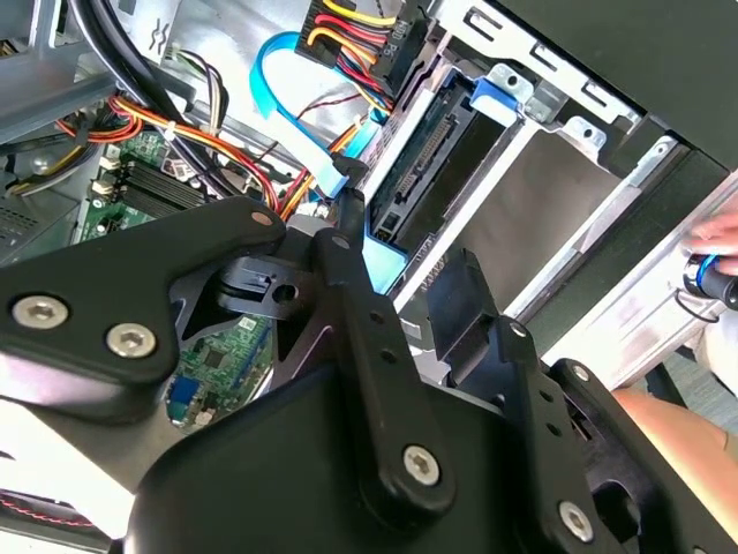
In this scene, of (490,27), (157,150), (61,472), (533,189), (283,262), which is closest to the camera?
(61,472)

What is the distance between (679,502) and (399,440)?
0.207 ft

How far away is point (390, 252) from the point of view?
195 millimetres

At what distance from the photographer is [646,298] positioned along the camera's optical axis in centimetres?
40.3

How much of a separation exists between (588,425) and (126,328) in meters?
0.101

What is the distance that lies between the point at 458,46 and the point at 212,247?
12.7cm

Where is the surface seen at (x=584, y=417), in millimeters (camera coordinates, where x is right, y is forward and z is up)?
(52, 109, -34)

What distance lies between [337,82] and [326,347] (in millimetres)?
257

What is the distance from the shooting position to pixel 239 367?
0.426 metres

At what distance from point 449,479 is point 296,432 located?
23 mm

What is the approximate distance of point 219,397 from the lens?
44.7 centimetres

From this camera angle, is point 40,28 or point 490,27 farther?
point 40,28

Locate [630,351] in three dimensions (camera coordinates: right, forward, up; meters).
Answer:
(0.254, 0.439, -0.074)

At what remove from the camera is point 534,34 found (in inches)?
5.49

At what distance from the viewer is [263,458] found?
6.2 centimetres

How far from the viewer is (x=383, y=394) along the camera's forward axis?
7.3 centimetres

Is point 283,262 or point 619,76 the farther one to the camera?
point 619,76

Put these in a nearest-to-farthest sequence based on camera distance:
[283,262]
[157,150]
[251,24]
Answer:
[283,262] < [251,24] < [157,150]

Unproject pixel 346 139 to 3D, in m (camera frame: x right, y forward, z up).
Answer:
(-0.012, 0.255, 0.076)

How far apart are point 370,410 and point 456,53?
0.476 feet

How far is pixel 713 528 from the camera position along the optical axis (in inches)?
3.36

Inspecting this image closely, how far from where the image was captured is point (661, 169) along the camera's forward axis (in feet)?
0.536

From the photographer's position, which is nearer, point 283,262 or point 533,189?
point 283,262
